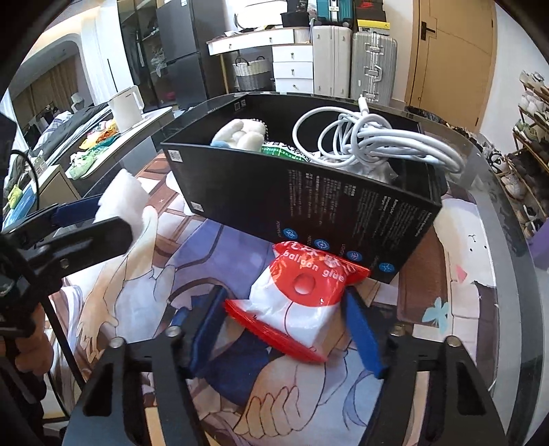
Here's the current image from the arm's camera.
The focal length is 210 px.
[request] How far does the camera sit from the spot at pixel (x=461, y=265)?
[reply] It's roughly 0.126 m from the lens.
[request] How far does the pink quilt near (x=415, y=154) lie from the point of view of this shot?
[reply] I can't answer that: there isn't a pink quilt in the photo.
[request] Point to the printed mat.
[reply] (x=463, y=292)
